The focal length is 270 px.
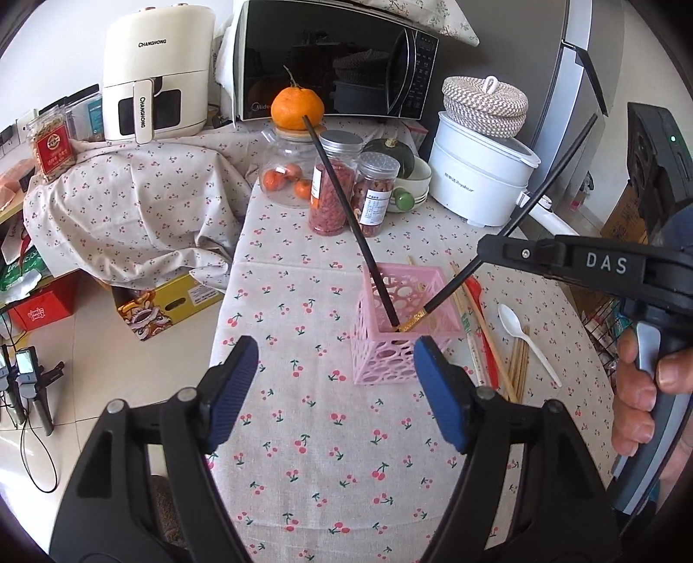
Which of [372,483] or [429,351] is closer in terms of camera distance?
[429,351]

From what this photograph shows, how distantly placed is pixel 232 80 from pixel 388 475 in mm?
590

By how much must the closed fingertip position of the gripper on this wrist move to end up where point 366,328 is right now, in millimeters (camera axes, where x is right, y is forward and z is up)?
(25, 72, -8)

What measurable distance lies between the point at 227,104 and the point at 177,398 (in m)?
0.563

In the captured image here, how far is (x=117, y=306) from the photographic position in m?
0.442

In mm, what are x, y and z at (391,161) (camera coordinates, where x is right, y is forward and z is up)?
(79, 346, 155)

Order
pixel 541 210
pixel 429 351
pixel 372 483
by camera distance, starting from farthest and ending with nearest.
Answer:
pixel 541 210 > pixel 372 483 > pixel 429 351

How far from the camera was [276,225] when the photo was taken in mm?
396

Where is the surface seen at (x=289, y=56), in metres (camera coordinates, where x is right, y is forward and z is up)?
(-0.080, 0.350, 0.381)

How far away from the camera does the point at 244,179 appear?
0.509 metres

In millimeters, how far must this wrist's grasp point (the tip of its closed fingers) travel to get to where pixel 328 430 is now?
136

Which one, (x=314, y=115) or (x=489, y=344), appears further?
(x=314, y=115)

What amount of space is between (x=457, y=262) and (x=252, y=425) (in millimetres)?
369

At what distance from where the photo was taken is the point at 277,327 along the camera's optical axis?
0.920ft

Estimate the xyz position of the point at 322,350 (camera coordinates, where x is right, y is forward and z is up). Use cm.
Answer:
(-1.3, 27.0, -8.1)

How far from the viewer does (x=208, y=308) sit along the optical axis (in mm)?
630

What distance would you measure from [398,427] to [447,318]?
11.5cm

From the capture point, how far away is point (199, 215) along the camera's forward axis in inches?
19.42

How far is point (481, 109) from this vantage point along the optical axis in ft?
1.045

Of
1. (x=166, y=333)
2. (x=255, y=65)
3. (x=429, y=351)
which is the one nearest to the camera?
(x=429, y=351)

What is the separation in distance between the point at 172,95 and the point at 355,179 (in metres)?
0.378

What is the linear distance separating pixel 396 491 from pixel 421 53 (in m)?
0.757

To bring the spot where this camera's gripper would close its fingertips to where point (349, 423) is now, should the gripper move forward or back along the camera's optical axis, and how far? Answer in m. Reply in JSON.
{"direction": "forward", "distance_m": 0.088}

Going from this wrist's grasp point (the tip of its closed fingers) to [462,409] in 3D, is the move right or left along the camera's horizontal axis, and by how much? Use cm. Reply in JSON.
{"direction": "right", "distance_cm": 4.0}

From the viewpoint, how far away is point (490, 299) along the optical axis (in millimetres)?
353

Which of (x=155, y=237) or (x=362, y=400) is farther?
(x=155, y=237)

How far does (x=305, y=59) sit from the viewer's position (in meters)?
0.368
